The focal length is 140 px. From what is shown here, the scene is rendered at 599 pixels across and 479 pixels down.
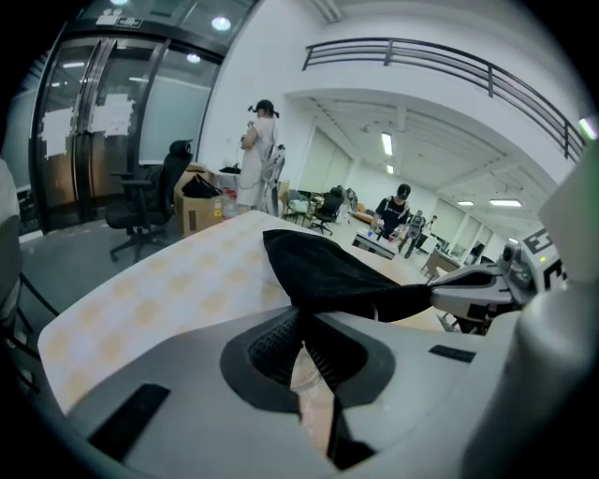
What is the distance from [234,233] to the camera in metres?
0.371

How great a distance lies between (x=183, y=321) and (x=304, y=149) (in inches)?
147.18

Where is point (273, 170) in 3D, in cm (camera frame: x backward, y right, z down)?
(-142.6, -29.7, -71.4)

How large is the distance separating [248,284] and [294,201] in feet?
9.929

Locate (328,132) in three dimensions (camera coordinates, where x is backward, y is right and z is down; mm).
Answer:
(-3507, 796, -3028)

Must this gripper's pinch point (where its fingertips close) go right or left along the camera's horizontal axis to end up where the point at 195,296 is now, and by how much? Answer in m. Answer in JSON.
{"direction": "left", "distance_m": 0.172}

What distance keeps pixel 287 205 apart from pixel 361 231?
198.2cm

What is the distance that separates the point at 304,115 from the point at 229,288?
361.1cm

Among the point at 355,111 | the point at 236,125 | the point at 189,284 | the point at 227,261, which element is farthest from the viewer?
the point at 355,111

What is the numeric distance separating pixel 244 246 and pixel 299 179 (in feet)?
11.685

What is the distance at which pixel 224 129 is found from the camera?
1630mm

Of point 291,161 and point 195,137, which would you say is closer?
point 195,137

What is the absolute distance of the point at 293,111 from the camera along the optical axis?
2290 mm

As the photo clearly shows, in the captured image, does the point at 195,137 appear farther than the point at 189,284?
Yes

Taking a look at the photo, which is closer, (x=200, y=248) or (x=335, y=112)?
(x=200, y=248)

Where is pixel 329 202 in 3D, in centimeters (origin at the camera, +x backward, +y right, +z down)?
(-345.6, 71.5, -86.5)

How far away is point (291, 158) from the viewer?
294.5 centimetres

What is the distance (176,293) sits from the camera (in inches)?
6.58

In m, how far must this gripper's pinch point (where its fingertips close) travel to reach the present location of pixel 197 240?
0.312

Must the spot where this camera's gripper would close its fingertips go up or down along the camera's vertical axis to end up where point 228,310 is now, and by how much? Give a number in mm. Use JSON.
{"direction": "down", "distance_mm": 56}

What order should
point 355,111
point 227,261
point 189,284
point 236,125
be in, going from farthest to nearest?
1. point 355,111
2. point 236,125
3. point 227,261
4. point 189,284

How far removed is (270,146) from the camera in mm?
1356

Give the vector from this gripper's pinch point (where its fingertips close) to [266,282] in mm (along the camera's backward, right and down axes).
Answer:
(-150, -75, 33)

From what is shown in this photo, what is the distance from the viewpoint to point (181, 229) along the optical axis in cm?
136.0

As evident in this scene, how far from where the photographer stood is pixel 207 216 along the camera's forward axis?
1.437 m

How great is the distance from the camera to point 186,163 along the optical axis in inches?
37.01

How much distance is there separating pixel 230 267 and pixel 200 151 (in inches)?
90.75
